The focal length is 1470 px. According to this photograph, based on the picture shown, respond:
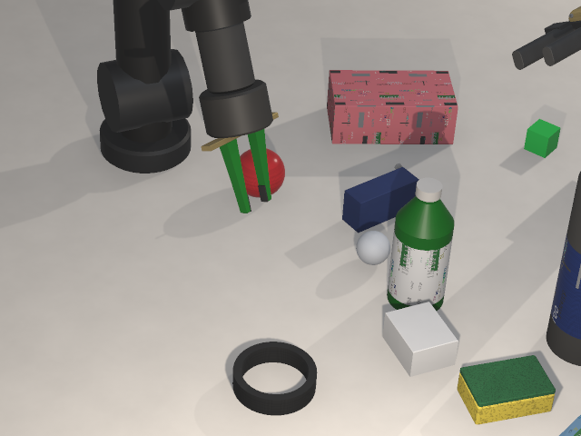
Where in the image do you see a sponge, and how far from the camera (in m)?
(506, 390), 1.621 m

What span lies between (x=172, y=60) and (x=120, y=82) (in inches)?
3.11

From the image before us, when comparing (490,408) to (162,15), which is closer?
(490,408)

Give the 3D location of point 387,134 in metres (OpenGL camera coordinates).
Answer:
(0.134, 0.115, -2.038)

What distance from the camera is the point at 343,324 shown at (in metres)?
1.746

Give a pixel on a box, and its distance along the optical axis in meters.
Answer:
[419,339], 1.674 meters

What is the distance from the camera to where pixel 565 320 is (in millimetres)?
1685

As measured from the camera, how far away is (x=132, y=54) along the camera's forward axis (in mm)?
1886

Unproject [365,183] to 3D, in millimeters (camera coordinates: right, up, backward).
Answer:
(96, 45, -1891)

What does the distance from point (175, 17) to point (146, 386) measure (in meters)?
0.819

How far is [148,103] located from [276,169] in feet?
0.617

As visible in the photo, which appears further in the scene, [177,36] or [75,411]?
[177,36]

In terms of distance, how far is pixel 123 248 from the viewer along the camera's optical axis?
1.841 metres

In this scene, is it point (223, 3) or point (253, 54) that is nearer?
point (223, 3)

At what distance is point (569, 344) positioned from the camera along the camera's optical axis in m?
1.697

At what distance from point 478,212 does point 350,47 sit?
1.421ft

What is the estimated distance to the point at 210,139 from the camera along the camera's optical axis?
6.687 feet

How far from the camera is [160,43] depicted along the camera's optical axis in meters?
1.887

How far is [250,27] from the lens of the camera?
89.88 inches
